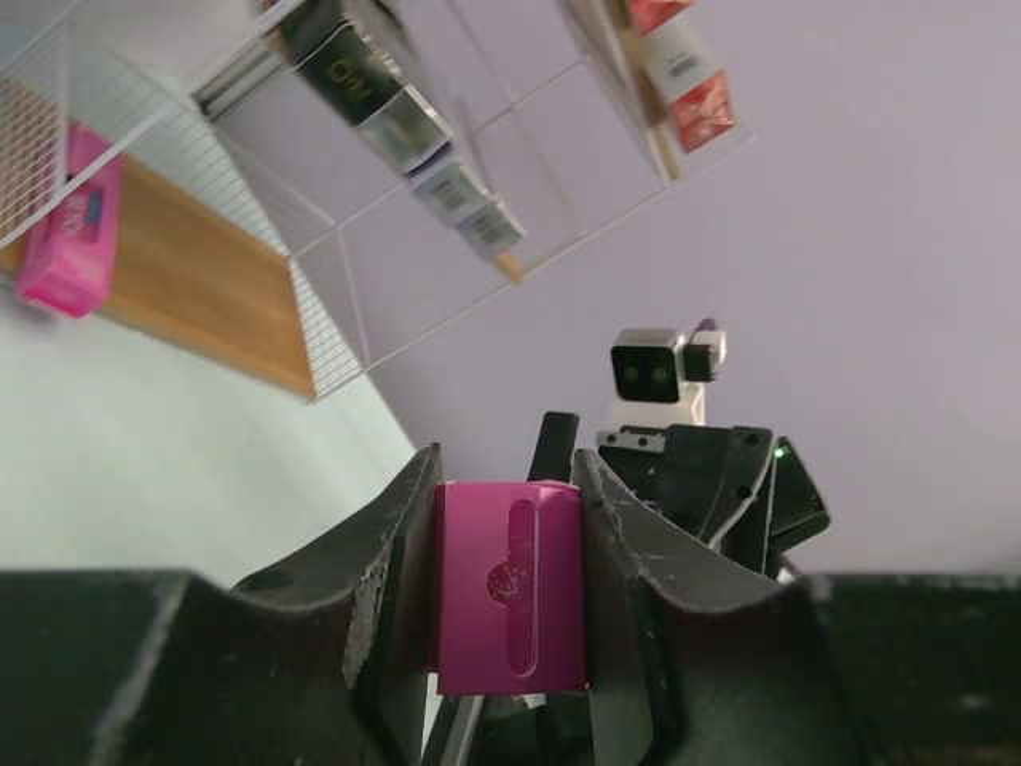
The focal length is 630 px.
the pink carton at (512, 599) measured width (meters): 0.025
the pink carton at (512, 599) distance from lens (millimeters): 110
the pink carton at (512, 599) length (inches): 1.4
